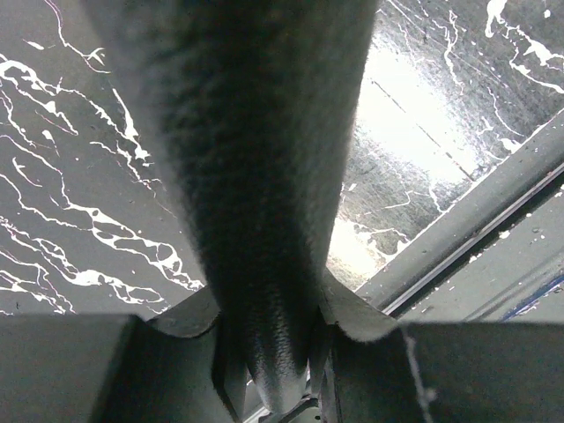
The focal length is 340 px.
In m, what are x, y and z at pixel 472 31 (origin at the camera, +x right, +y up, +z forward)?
(0.115, 0.112, 0.207)

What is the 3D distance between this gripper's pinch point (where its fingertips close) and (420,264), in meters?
0.163

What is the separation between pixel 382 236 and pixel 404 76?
4.47 inches

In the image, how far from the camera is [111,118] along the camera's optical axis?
24.3cm

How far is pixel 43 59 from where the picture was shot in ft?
0.760

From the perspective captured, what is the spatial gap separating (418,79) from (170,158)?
0.214 meters

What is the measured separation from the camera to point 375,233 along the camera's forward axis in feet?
0.854

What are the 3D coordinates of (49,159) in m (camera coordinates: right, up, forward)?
(-0.177, 0.042, 0.258)

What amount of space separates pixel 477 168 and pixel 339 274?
0.126 metres

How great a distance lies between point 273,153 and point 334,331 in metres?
0.039

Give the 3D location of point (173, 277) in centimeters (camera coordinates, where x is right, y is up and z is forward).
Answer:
(-9.2, -5.2, 28.8)

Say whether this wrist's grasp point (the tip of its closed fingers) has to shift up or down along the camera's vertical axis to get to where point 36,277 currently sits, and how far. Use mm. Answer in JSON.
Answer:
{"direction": "down", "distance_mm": 36}

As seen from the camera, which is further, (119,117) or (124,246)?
(124,246)

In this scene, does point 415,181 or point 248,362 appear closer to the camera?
point 248,362

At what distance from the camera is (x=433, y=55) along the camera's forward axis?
21.3 centimetres

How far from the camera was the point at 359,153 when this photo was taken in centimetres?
23.9

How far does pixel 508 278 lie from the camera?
263 mm

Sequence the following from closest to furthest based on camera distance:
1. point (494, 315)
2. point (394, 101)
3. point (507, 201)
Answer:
point (394, 101)
point (507, 201)
point (494, 315)

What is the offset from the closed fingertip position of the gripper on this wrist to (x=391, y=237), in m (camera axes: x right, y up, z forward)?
(0.084, 0.002, 0.111)

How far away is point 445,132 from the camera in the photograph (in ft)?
0.754

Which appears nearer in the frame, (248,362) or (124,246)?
(248,362)

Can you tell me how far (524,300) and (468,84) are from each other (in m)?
0.175

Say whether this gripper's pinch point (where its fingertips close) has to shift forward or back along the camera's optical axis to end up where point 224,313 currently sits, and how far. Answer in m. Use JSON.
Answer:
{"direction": "back", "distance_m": 0.072}

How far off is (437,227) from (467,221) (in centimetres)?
2.2

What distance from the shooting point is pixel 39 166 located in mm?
261

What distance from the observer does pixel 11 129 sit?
25.1cm

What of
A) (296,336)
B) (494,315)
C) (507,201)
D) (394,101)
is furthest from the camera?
(494,315)
